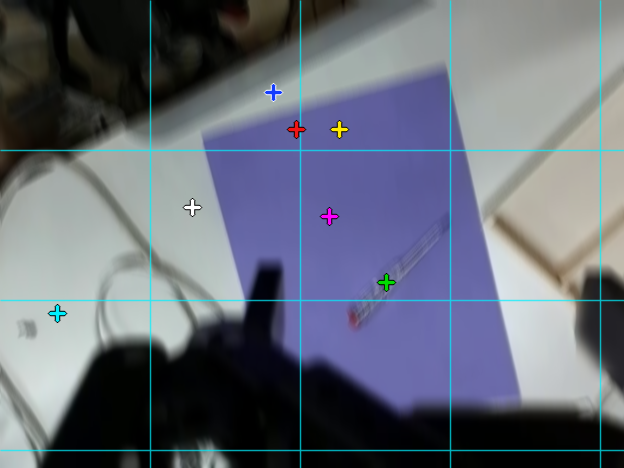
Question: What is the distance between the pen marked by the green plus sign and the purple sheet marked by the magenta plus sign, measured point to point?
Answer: Approximately 8.7 cm

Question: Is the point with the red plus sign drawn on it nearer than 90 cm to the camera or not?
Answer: Yes

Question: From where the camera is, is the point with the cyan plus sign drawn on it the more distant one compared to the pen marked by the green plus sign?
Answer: Yes

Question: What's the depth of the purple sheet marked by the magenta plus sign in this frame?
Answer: Approximately 55.4 cm

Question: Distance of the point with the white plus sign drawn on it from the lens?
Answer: Approximately 59.9 cm

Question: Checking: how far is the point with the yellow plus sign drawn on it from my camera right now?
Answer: Approximately 53.5 cm

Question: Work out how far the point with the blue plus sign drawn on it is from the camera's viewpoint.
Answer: Approximately 54.9 cm

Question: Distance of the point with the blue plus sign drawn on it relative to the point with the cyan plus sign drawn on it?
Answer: Approximately 38.4 cm

